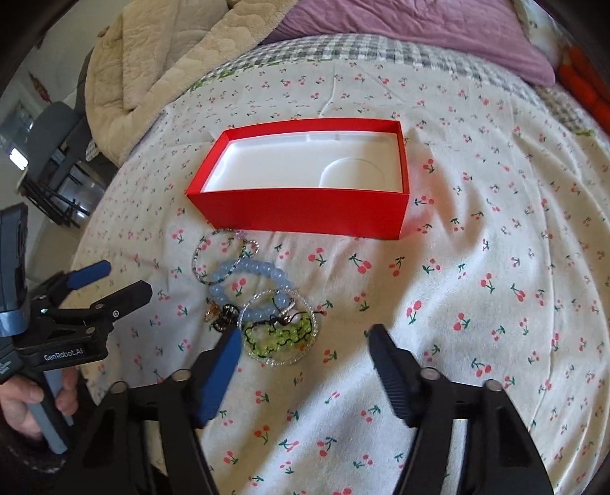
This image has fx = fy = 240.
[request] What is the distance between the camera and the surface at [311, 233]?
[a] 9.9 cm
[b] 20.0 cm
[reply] [b]
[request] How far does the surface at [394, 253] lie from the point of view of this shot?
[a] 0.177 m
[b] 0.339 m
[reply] [a]
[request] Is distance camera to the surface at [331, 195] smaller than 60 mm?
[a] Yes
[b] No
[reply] [b]
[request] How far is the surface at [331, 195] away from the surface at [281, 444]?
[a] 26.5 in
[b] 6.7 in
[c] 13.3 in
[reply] [b]
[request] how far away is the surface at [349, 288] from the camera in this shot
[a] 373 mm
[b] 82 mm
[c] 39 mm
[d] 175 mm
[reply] [d]
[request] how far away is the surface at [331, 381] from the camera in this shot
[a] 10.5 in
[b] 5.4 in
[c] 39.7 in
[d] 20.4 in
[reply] [b]
